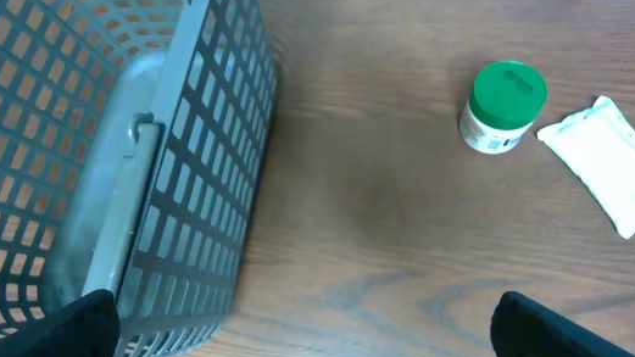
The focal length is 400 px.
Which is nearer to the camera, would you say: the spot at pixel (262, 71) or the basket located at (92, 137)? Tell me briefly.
I'd say the spot at pixel (262, 71).
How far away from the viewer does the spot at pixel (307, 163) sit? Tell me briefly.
Somewhere near 18.5 in.
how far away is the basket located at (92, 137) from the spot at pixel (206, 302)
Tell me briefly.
That's roughly 12.0 in.
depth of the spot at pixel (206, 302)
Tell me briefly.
Roughly 12.8 in.
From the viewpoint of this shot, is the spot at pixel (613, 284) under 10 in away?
No.
